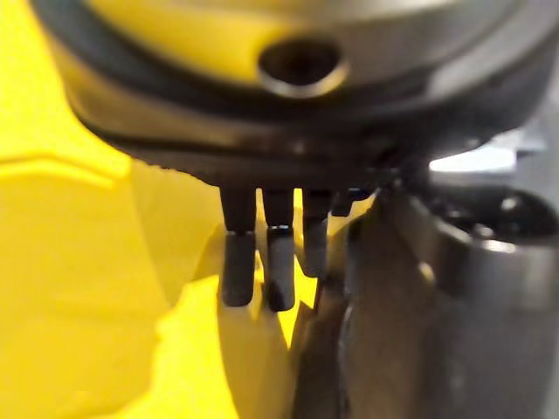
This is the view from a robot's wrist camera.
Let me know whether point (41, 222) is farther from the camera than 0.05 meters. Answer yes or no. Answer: Yes.
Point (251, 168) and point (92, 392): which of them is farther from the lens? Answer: Point (92, 392).
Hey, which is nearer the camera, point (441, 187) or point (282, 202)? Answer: Point (441, 187).
